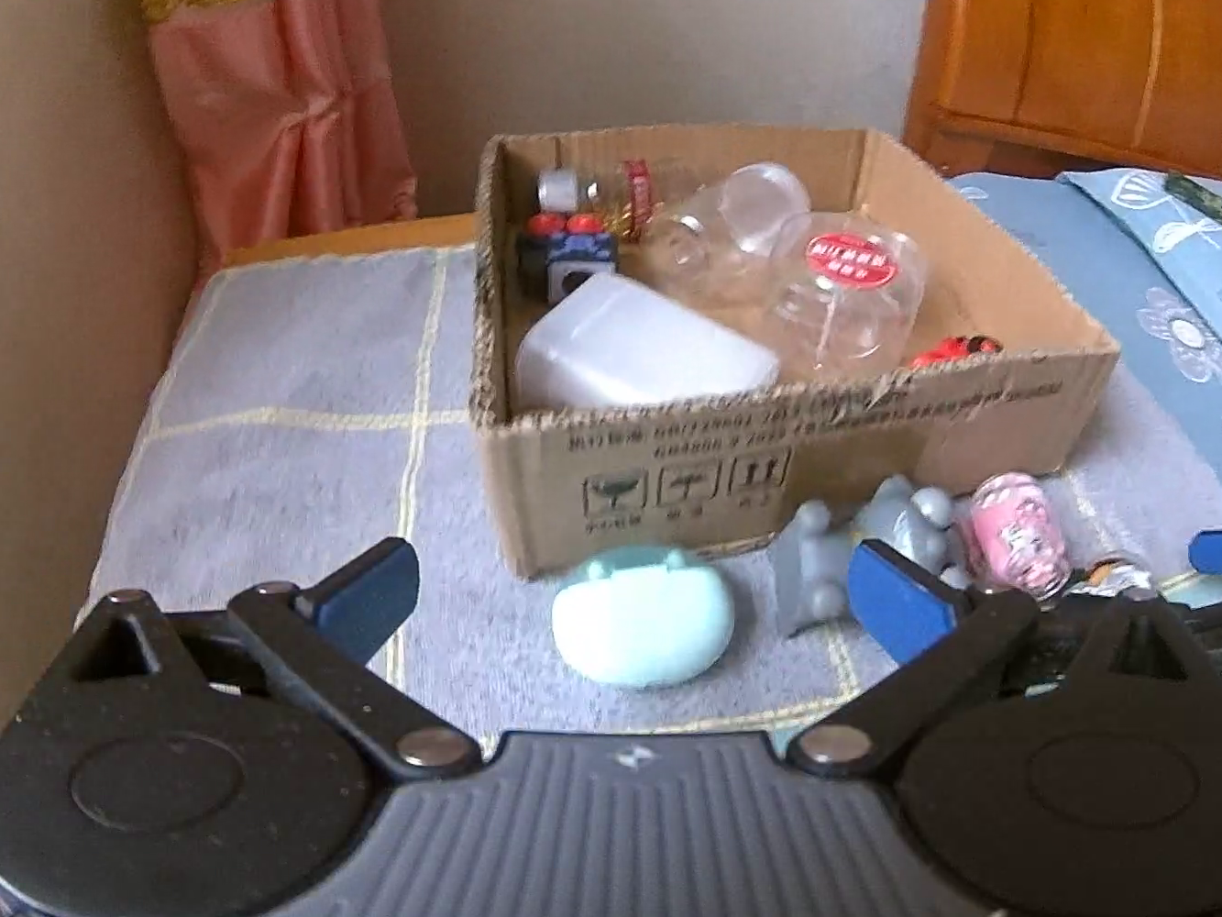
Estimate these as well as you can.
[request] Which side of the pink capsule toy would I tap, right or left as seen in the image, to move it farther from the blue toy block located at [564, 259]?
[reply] left
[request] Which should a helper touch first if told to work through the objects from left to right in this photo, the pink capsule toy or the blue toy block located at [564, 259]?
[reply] the blue toy block
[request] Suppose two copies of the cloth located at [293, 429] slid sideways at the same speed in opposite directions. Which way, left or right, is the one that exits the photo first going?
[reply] left
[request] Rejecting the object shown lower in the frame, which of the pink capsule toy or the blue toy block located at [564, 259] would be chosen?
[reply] the blue toy block
